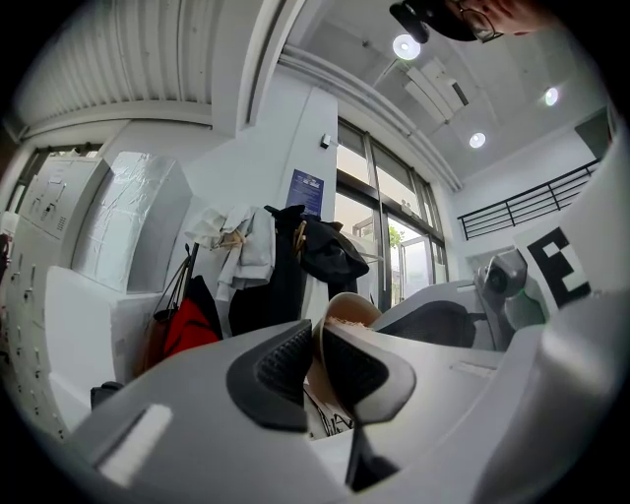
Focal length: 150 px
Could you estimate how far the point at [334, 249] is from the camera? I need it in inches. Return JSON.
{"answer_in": 24.9}

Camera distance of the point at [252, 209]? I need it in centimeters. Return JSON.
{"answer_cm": 74.3}

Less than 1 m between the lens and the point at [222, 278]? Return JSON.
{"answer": true}

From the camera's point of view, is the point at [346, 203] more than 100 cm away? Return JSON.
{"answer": true}

